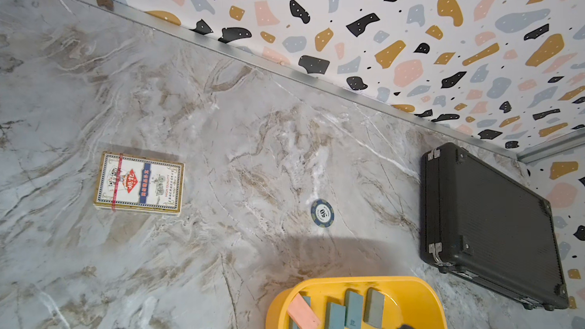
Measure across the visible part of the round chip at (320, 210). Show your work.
Actual size ≈ 4.1 cm
Edges: (315, 200), (328, 226)
Apparent size = √((328 − 315)² + (226 − 200)²) = 29 px
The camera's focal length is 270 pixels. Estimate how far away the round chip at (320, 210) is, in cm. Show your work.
Distance from the camera = focal length × actual size ÷ apparent size = 270 × 4.1 ÷ 29 = 38.2 cm
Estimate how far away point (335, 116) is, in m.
0.468
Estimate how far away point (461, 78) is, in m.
0.493
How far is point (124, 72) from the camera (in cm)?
34.6
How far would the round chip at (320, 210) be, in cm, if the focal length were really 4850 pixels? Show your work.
Distance from the camera = focal length × actual size ÷ apparent size = 4850 × 4.1 ÷ 29 = 685.7 cm
